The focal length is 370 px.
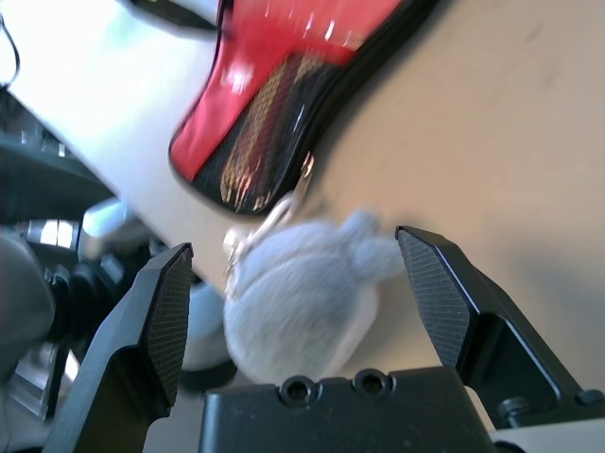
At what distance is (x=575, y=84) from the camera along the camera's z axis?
0.183 m

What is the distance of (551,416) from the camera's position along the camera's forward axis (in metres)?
0.064

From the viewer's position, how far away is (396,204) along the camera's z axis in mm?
227

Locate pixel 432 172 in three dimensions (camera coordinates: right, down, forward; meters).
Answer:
(0.079, -0.032, 0.218)

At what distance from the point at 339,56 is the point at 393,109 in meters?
0.048

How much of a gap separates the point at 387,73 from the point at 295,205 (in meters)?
0.104

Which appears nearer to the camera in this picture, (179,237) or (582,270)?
(582,270)

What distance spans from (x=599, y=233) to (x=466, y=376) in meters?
0.131

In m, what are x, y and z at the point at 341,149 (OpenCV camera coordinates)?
(0.030, -0.052, 0.250)

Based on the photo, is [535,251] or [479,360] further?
[535,251]

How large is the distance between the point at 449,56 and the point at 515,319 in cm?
18.8

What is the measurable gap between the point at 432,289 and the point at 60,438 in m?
0.093

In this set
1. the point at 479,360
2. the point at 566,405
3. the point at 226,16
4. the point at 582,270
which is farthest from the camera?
the point at 226,16

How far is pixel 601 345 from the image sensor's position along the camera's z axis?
0.563 feet

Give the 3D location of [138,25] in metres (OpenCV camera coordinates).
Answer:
(-0.168, -0.215, 0.392)

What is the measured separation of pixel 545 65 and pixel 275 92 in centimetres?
15.9

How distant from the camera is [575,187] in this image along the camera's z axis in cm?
18.0

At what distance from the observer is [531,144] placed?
191 millimetres

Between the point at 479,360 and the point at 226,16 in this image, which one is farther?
the point at 226,16

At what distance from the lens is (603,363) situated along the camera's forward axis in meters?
0.171

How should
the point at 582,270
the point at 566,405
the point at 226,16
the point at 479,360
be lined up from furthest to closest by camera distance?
the point at 226,16
the point at 582,270
the point at 479,360
the point at 566,405

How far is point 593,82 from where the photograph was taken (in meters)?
0.179

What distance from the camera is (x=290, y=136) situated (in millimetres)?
248
